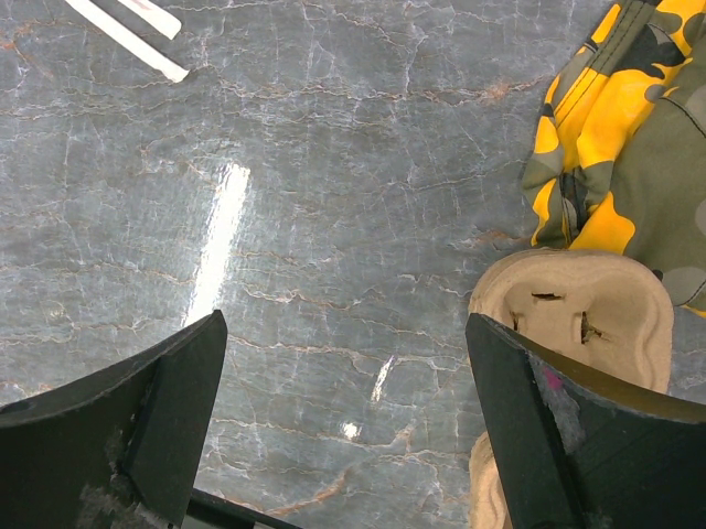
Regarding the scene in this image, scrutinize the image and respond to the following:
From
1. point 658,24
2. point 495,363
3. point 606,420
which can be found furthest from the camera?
point 658,24

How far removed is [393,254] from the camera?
1.038ft

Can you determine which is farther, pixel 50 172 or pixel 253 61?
pixel 50 172

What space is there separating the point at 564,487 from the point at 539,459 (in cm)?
1.1

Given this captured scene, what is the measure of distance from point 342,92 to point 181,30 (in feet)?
0.413

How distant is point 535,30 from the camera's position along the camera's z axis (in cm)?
28.7

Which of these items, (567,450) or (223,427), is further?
(223,427)

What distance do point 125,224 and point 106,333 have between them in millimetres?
91

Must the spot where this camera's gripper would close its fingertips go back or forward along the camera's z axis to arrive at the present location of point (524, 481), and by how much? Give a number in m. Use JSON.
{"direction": "back", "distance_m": 0.046}

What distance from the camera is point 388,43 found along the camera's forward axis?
297mm

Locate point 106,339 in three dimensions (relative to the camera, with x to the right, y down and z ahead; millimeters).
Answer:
(-199, 60, 347)

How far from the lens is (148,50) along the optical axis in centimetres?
31.0

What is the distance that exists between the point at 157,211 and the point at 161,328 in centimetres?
9.3

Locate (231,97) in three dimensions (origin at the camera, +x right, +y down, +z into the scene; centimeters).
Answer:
(-8.7, -12.2, 31.2)

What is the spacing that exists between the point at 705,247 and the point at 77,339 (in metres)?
0.454

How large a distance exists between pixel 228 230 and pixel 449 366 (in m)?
0.195

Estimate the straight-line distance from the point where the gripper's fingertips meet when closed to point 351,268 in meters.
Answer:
0.173

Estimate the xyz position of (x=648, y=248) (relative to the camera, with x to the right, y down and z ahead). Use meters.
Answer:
(0.188, -0.011, 0.270)

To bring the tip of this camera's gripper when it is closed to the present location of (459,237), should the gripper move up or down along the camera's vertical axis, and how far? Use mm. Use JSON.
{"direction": "up", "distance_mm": 41}

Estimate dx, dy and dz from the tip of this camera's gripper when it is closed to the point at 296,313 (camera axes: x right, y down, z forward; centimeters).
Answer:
(-4.0, 1.6, 18.0)

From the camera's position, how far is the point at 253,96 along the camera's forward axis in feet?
1.019

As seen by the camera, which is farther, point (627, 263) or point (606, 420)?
point (627, 263)

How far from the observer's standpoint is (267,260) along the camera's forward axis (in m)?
0.326

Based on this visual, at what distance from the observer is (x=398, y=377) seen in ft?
1.077

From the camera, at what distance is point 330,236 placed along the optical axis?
0.319m

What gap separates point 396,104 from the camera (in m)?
0.302

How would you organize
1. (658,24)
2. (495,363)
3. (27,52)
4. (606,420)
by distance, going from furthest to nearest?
(27,52) > (658,24) > (495,363) > (606,420)
